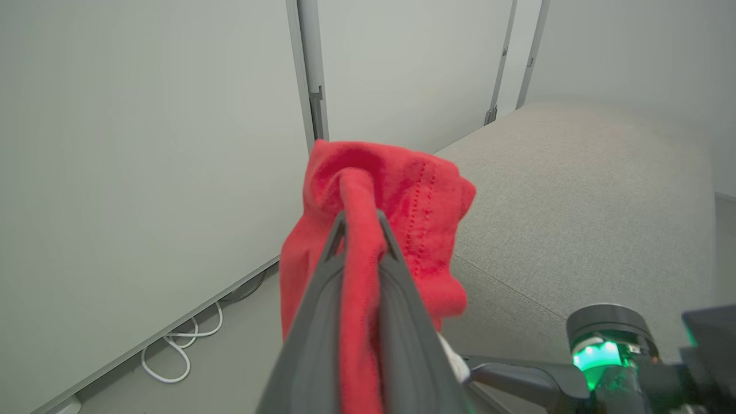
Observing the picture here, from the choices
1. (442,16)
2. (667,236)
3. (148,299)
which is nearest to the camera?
(667,236)

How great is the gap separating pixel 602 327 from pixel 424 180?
0.473ft

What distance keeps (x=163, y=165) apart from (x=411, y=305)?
59.8cm

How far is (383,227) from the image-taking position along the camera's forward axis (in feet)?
0.286

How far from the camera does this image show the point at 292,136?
2.259 feet

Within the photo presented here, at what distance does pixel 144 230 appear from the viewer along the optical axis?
1.712ft

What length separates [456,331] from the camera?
451 mm

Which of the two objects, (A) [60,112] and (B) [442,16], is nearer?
(A) [60,112]

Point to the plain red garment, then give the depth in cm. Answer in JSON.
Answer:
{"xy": [403, 190], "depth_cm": 10.2}

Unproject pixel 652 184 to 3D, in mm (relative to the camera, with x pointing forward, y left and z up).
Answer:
(521, -548, 29)

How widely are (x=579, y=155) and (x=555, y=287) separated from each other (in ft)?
1.329

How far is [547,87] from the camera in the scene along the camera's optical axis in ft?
4.281

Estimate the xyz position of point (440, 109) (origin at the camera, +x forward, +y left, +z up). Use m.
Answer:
(1.132, -0.288, 0.362)

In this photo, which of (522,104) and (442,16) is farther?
(522,104)

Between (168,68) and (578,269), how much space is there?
703 millimetres

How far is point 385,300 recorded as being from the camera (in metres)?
0.066

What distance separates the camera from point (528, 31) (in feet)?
4.117

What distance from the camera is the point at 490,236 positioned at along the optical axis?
440mm
